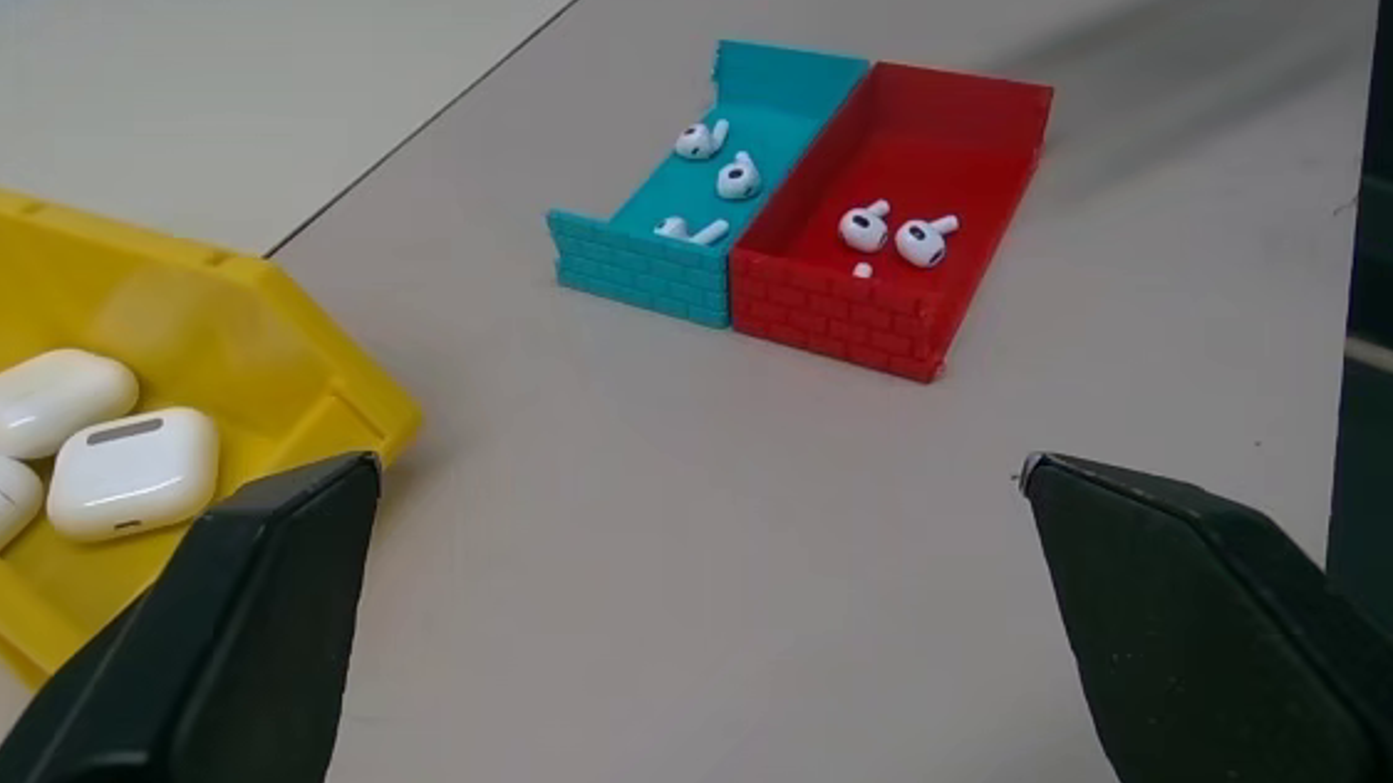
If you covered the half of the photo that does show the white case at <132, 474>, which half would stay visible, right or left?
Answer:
right
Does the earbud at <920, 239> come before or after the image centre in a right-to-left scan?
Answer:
before
